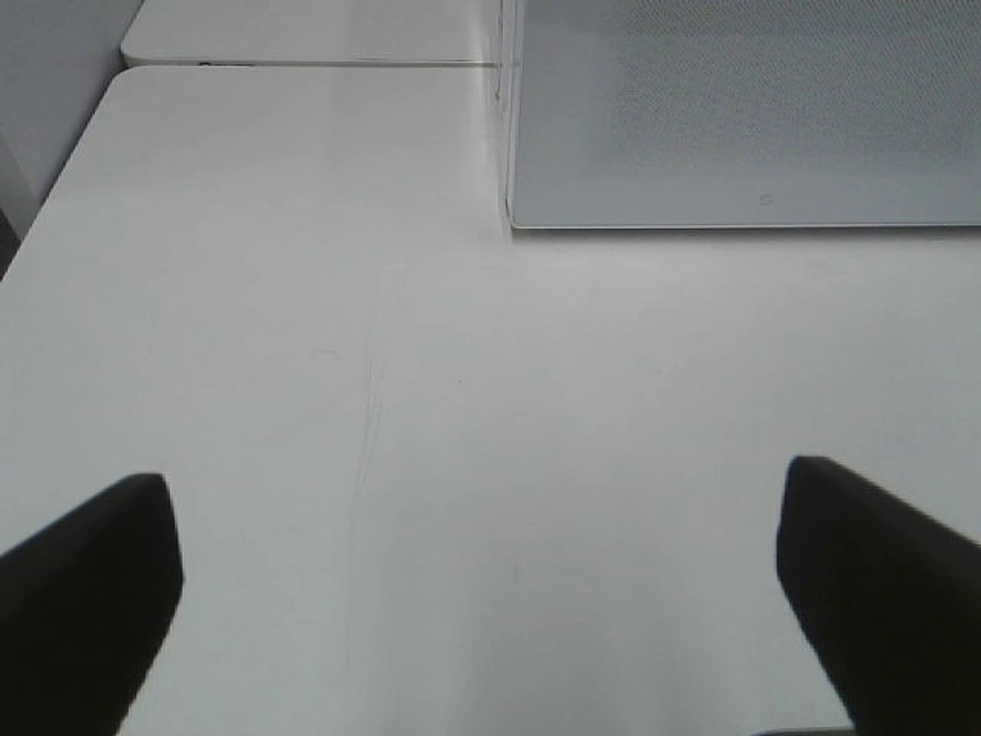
Operator here: in the gripper camera, should I jog up or down to aim at the microwave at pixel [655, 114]? Tell me briefly.
Up from the camera's view.

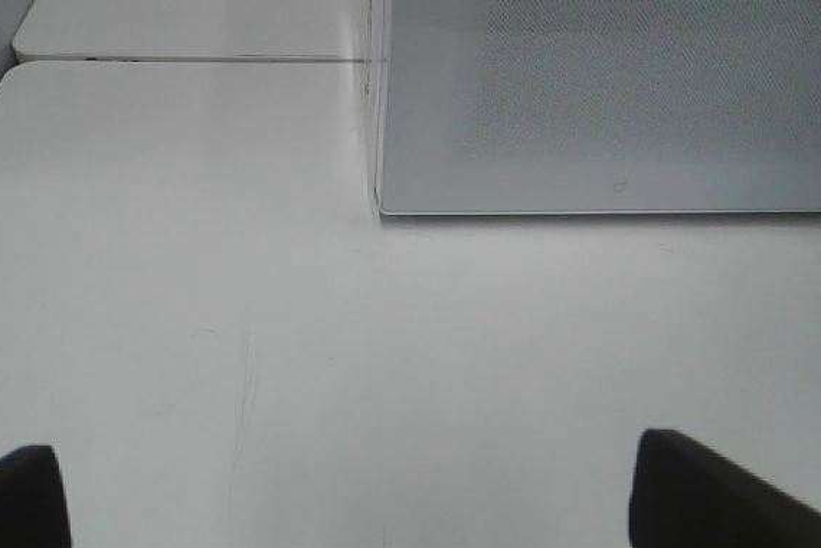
Operator here: in the gripper camera, should I jog up or down to aim at the microwave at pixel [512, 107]? Tell me briefly.
Up from the camera's view.

